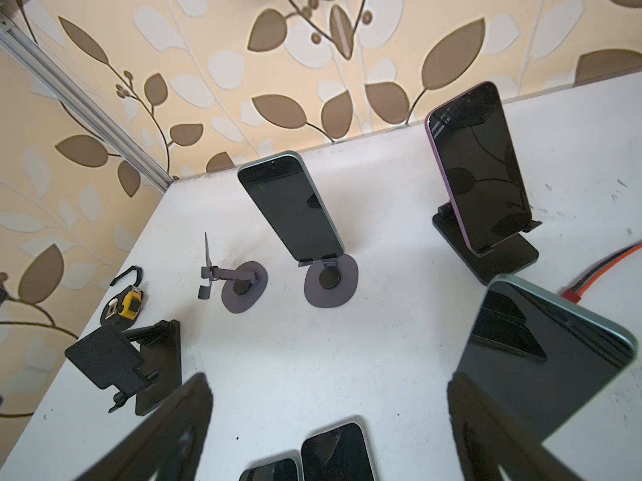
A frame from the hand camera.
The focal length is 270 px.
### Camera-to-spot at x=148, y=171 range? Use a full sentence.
Looking through the camera, the spot at x=148, y=171 is about 74.9 centimetres away.

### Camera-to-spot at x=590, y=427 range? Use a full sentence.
Looking through the camera, the spot at x=590, y=427 is about 22.0 centimetres away.

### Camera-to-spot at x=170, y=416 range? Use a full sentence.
Looking through the camera, the spot at x=170, y=416 is about 7.6 centimetres away.

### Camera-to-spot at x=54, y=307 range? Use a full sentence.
Looking through the camera, the spot at x=54, y=307 is about 56.9 centimetres away.

